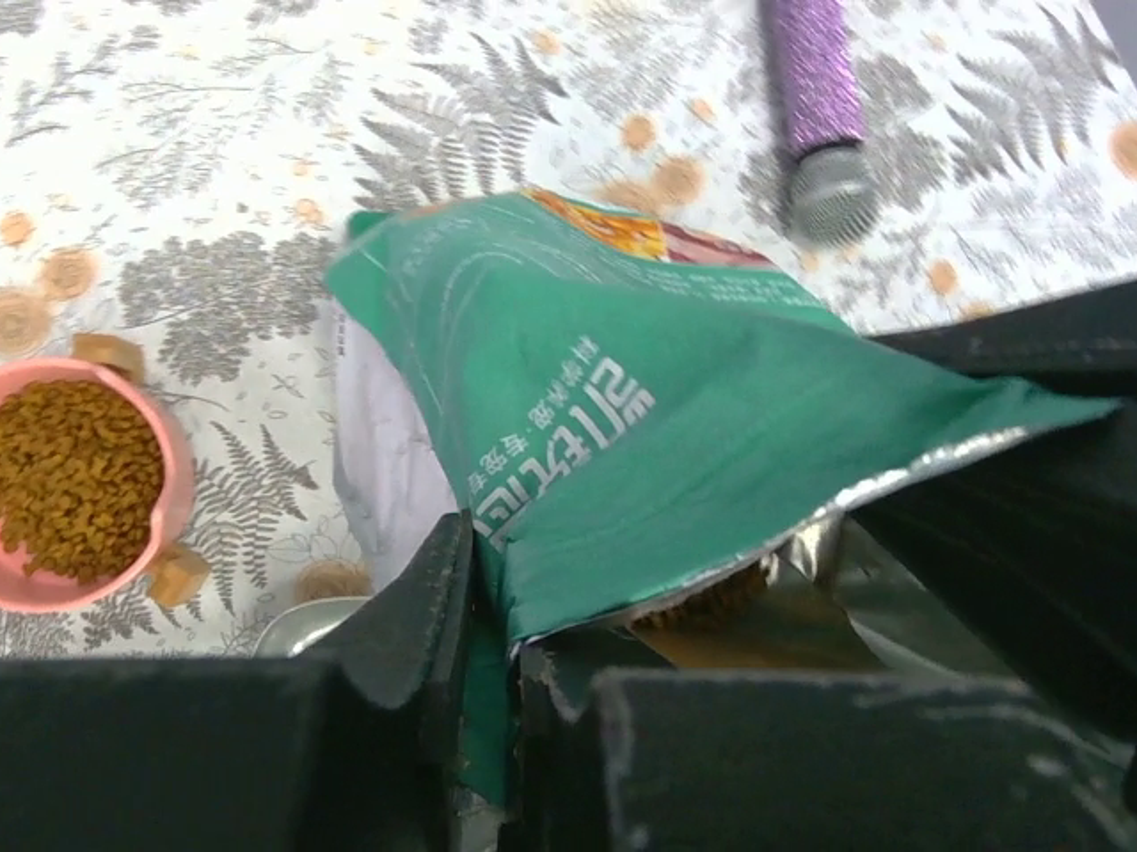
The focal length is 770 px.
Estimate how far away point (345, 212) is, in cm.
45.8
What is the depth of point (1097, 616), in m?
0.100
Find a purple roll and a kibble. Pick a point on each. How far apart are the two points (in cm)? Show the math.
Purple roll: at (821, 89), depth ≈ 45.8 cm
Kibble: at (63, 448), depth ≈ 38.2 cm
Difference across the image ≈ 46.7 cm
Depth difference = 45.8 - 38.2 = 7.6 cm
Total distance = √(difference across the image² + depth difference²) = √(46.7² + 7.6²) = 47.3 cm
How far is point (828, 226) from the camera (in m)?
0.456
